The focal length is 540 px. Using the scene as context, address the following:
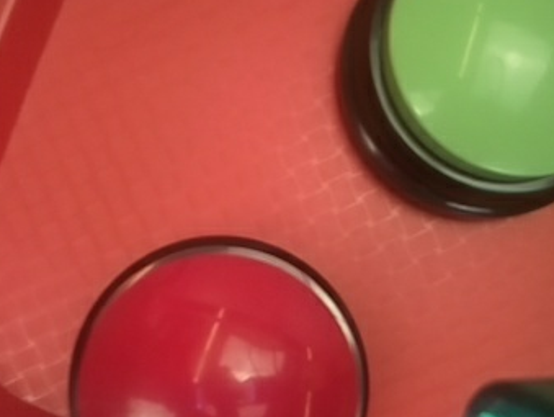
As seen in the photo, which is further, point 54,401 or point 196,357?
point 54,401

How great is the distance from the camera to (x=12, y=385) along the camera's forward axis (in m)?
0.161

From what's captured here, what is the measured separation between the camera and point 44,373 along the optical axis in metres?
0.162

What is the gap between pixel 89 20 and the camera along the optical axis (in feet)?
0.565

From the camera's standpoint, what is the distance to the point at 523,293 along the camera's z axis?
0.166 m

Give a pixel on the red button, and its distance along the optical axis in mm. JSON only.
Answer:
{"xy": [218, 388], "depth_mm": 125}

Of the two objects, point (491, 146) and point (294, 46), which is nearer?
point (491, 146)

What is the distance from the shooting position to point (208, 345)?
127 mm

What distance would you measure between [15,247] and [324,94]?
0.352ft

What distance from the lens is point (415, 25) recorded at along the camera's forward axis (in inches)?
5.48

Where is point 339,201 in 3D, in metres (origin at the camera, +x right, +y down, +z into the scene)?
(0.019, -0.002, 0.167)

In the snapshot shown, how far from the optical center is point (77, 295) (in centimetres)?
16.4

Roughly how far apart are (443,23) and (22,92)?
124 millimetres

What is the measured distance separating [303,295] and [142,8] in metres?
0.104

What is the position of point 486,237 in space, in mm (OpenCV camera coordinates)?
(65, 9, 168)

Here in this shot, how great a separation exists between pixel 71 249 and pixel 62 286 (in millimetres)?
12

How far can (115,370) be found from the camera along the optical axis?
127 mm
